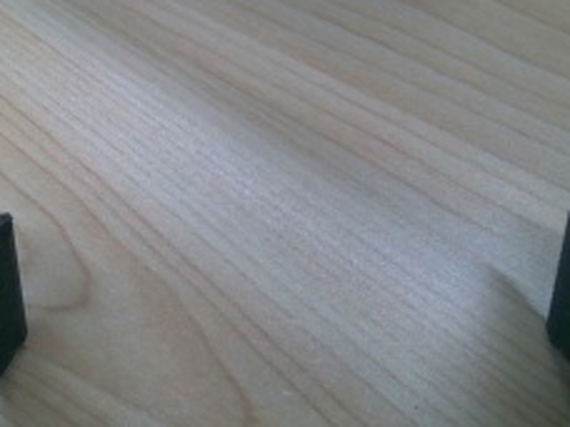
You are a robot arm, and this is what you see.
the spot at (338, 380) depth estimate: 0.094 metres
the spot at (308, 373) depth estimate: 0.094 metres
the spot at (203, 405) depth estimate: 0.091 metres
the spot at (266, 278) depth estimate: 0.101 metres
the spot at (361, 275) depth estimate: 0.102 metres
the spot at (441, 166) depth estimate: 0.114 metres
